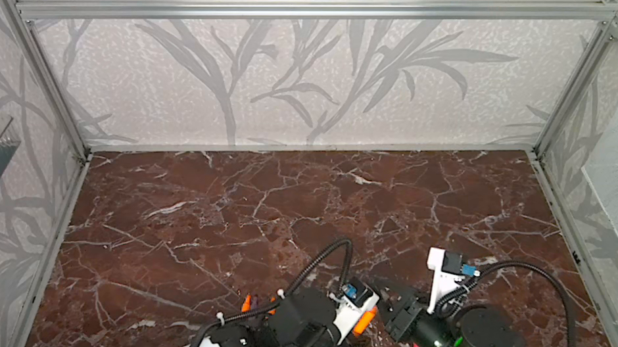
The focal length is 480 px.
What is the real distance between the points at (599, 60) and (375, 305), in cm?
77.6
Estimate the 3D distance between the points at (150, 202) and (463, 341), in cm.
78.8
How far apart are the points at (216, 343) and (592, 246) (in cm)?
93.8
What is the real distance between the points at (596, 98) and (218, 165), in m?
0.884
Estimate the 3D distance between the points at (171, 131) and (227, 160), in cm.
16.5
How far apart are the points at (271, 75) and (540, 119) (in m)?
0.690
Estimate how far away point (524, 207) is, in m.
1.128
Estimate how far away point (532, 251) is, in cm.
104.6
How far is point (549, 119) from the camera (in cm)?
120.7
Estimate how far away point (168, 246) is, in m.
1.055
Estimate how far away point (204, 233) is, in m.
1.079
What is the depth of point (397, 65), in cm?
110.4
